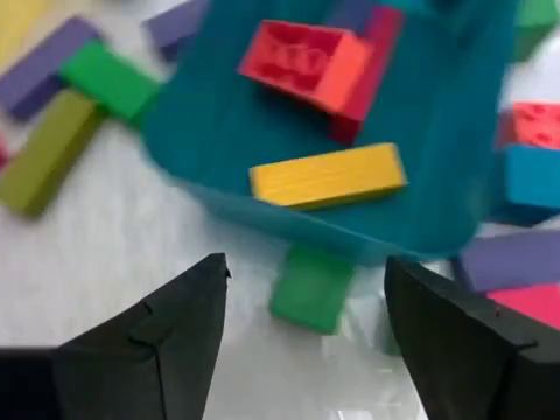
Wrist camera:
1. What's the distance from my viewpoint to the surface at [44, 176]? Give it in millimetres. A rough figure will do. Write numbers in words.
One hundred ninety-five millimetres
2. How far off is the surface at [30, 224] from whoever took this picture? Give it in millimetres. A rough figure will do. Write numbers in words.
Two hundred one millimetres
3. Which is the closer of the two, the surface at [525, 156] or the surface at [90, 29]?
The surface at [525, 156]
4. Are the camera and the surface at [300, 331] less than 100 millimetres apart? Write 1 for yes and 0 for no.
0
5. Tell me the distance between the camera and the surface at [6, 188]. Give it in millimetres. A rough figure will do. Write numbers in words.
One hundred ninety-two millimetres
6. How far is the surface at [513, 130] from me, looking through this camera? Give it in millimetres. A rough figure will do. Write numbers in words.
One hundred ninety-seven millimetres
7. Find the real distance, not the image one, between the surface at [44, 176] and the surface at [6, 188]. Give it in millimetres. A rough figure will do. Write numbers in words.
Twenty millimetres
